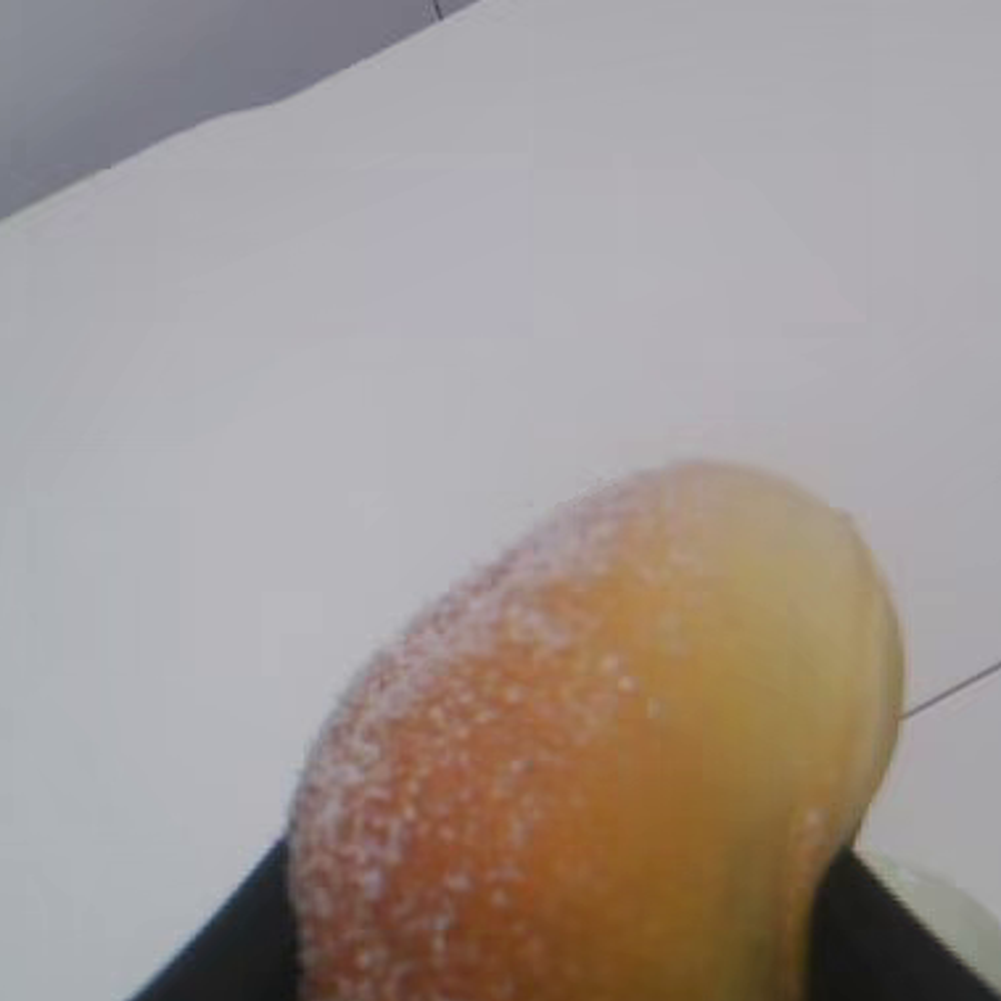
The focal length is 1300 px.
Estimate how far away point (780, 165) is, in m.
0.568
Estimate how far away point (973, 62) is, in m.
0.569
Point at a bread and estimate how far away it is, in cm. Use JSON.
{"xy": [577, 804], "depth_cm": 9.9}
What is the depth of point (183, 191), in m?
0.736
